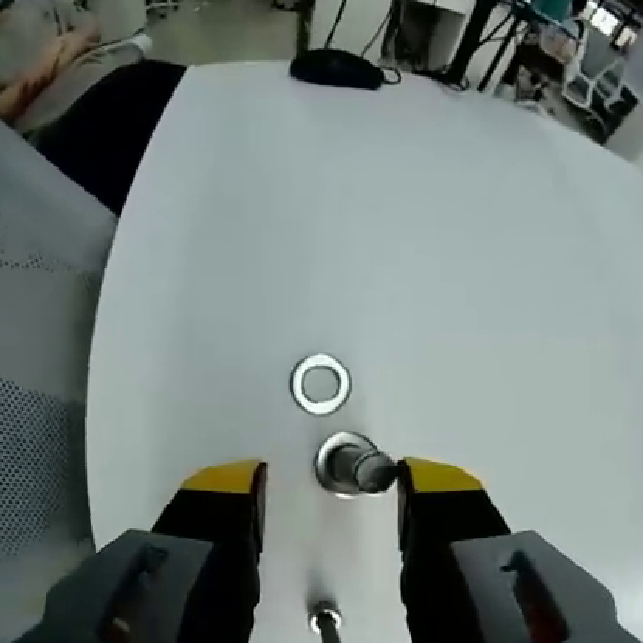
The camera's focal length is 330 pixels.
First claim: the dark computer mouse is nearer the camera than the washer at (319, 360). Second claim: the washer at (319, 360) is nearer the camera than the dark computer mouse. Which is true, the first claim or the second claim?
The second claim.

If the image is covered over from the bottom upward, is the dark computer mouse hidden before the washer at (319, 360)?
No.

If you pan a magnifier upward starting at the photo's bottom edge, which of the washer at (319, 360) or the dark computer mouse does it pass over first?
The washer.

